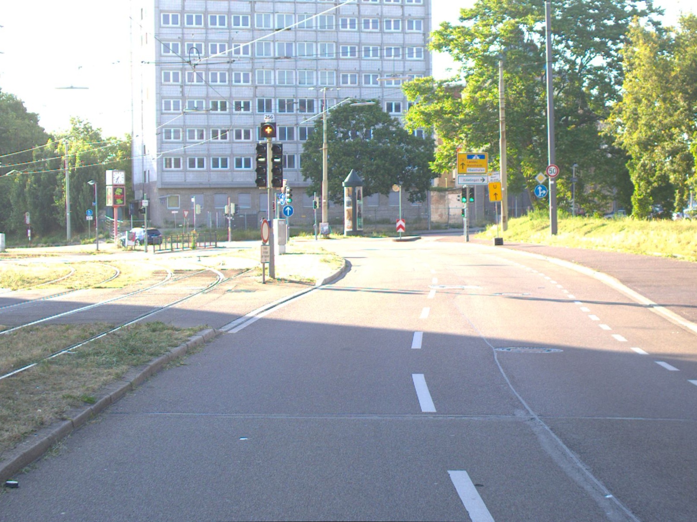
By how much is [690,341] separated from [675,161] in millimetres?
49857

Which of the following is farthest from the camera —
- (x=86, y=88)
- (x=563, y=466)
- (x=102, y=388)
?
(x=86, y=88)

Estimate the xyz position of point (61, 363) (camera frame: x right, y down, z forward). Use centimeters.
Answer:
(-315, 112, 1634)

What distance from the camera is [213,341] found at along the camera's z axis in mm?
19217

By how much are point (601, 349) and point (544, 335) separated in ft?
8.07

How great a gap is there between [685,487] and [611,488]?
486 millimetres

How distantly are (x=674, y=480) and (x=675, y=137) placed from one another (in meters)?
67.1

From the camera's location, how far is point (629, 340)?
21.4 m

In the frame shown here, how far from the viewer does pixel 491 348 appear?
763 inches

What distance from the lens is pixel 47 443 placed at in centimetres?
1041

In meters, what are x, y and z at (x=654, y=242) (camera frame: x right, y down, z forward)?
(11.12, -0.68, 54.32)

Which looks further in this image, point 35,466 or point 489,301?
point 489,301

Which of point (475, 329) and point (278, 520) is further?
point (475, 329)

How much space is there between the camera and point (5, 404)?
1242 cm

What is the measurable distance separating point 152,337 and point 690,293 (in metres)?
15.9

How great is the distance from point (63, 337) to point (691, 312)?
12.1m

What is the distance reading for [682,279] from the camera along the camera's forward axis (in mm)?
37582

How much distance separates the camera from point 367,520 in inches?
328

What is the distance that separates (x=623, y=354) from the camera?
63.0 ft

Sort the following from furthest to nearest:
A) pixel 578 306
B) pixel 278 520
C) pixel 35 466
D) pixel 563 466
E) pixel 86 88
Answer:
pixel 86 88, pixel 578 306, pixel 563 466, pixel 35 466, pixel 278 520

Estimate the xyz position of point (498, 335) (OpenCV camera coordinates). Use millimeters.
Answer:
(2193, 1090, 21924)

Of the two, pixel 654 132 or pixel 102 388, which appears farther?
pixel 654 132

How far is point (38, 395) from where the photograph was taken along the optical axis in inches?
519
